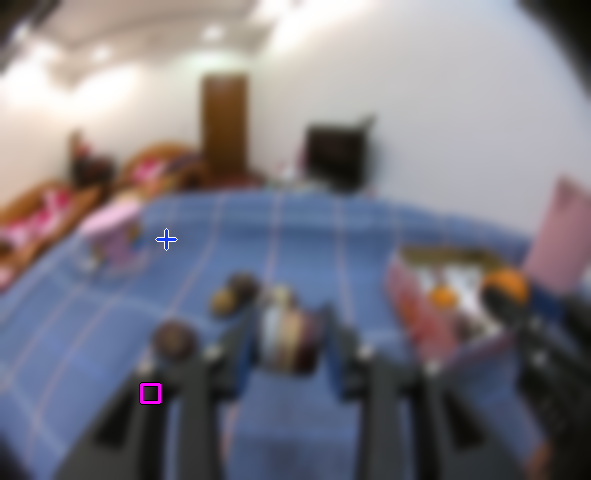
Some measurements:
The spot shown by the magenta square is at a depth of 5.3 cm.
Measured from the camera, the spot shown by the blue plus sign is 32.8 cm away.
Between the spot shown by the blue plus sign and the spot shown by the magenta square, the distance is 32.3 cm.
